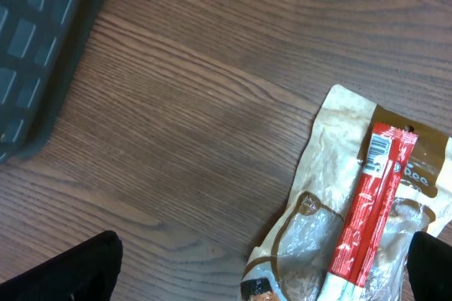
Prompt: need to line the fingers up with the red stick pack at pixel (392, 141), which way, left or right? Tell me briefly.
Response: Right!

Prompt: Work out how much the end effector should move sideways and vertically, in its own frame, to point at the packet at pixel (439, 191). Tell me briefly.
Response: Shift 146 millimetres right and 54 millimetres down.

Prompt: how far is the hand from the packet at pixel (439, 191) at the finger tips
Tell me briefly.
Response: I'd put it at 193 millimetres.

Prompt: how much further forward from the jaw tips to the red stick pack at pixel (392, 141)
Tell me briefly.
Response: Close to 125 millimetres.

